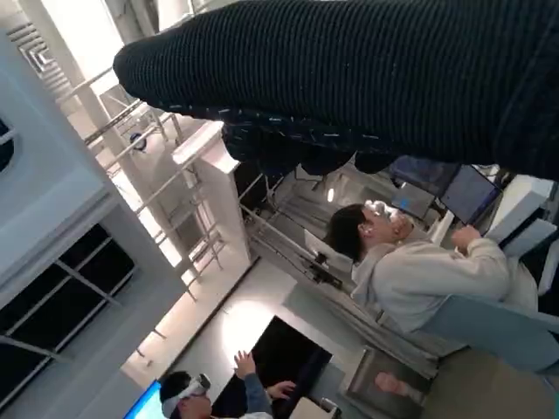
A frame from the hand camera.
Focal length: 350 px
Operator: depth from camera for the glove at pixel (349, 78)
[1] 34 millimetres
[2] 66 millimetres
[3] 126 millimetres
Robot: [2] 66 millimetres
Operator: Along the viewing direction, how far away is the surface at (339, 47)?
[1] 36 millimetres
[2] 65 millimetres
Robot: [2] 65 millimetres
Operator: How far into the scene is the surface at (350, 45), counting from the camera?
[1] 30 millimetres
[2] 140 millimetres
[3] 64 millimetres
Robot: [3] 64 millimetres
